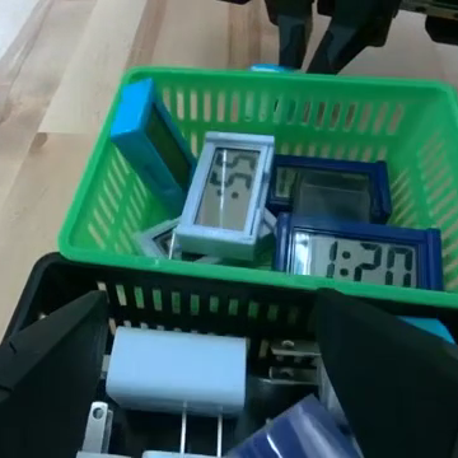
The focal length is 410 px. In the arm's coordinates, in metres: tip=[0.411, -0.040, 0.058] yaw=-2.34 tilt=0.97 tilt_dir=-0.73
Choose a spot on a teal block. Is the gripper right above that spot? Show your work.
Teal block: pixel (145, 127)
Where the gripper would land: (211, 351)
Error right in the image ≈ -0.023 m
Error up in the image ≈ 0.086 m
Image right, in the arm's axes = (cos(yaw), sin(yaw)) = (cos(-2.34), sin(-2.34)) = (-0.696, -0.718)
Image up, in the arm's axes = (-sin(yaw), cos(yaw)) = (0.718, -0.696)
Move = error right · image right + error up · image up = -0.023 · (-0.696, -0.718) + 0.086 · (0.718, -0.696) = (0.078, -0.043) m
Target = tip + move = (0.411, -0.040) + (0.078, -0.043) = (0.489, -0.083) m
Length of the move = √(0.078² + (-0.043)²) = 0.089 m
Lined up (within 0.02 m)? 0.089 ≥ 0.02, so no
